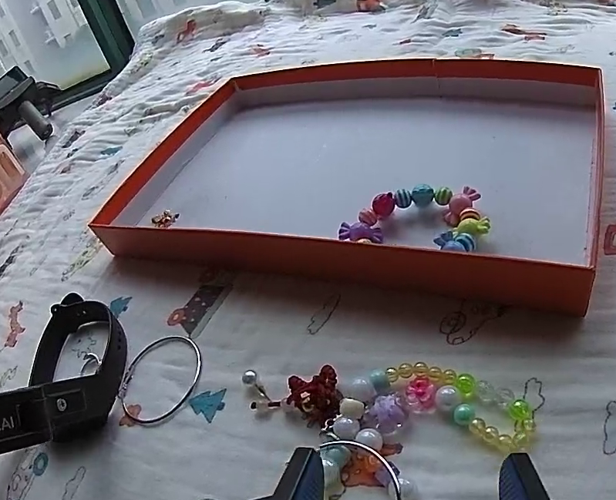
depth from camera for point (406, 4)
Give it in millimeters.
About 490mm from the camera.
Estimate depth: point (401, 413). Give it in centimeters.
16cm or so.
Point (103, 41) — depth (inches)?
Looks like 29in.
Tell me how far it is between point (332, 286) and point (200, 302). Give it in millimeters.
I get 76mm.
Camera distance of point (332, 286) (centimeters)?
Roughly 22cm.
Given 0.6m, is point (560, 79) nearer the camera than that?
yes
